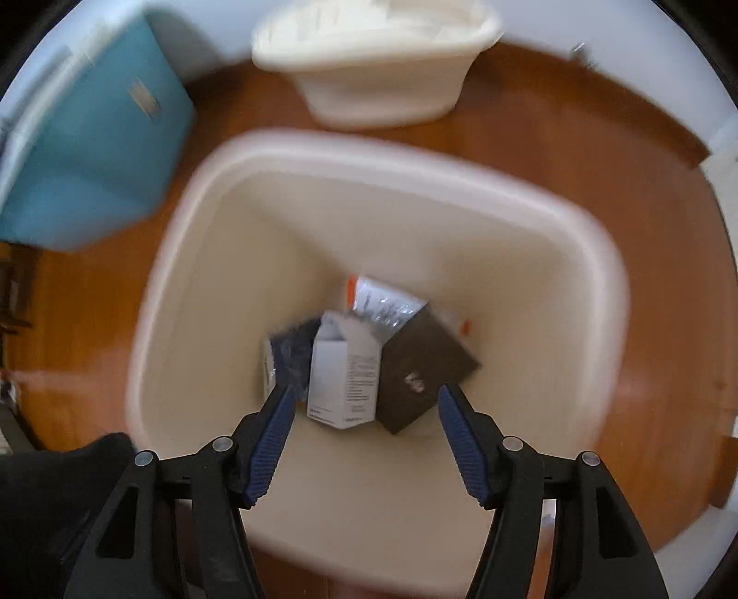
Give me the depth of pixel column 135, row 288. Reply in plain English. 43.4 cm.
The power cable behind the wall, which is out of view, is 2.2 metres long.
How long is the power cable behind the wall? 2.2 metres
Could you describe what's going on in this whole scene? A two-fingered black gripper is held over a cream-coloured container with a few small boxes and packages at the bottom. The container sits on a reddish-brown floor, with another cream container and a blue one nearby.
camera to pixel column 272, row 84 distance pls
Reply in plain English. Depth: 47.4 cm.
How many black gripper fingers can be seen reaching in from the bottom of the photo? There are two gripper fingers.
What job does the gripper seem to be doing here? Picking or placing items in a bin
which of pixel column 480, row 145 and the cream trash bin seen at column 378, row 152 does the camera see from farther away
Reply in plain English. That's pixel column 480, row 145.
